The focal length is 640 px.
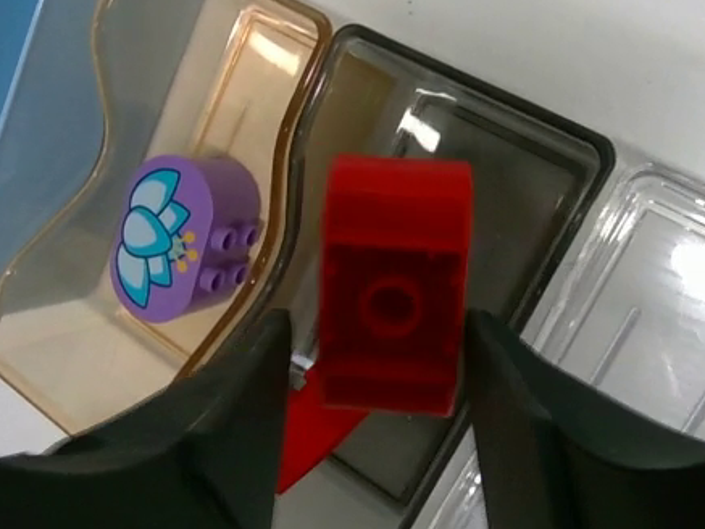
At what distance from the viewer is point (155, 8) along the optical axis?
0.729 ft

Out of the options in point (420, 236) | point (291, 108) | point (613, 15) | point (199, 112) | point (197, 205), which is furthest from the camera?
point (199, 112)

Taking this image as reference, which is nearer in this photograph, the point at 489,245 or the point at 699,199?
the point at 699,199

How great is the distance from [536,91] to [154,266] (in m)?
0.149

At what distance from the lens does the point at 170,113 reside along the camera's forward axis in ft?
0.867

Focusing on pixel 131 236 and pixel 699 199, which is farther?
pixel 131 236

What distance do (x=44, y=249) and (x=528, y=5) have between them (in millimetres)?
193

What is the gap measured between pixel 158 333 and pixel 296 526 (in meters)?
0.100

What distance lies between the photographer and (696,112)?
7.46 inches

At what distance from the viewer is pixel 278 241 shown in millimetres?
203

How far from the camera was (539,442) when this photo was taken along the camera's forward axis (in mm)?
80

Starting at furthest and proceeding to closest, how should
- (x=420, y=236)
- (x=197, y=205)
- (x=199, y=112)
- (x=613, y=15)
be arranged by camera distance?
(x=199, y=112) > (x=197, y=205) > (x=613, y=15) > (x=420, y=236)

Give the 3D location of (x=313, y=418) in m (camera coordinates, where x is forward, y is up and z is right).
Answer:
(0.217, -0.052, -0.013)

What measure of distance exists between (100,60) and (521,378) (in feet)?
0.596

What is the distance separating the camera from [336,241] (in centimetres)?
13.7

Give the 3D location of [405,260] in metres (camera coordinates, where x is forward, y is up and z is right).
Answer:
(0.137, 0.001, 0.012)

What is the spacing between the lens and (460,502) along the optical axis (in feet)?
0.772

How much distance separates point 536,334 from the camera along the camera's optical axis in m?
0.217

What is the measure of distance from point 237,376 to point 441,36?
0.160m

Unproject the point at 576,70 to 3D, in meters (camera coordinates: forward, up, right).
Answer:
(0.202, 0.064, 0.074)

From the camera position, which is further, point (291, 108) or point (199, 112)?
point (199, 112)

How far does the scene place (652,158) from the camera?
19.6 cm
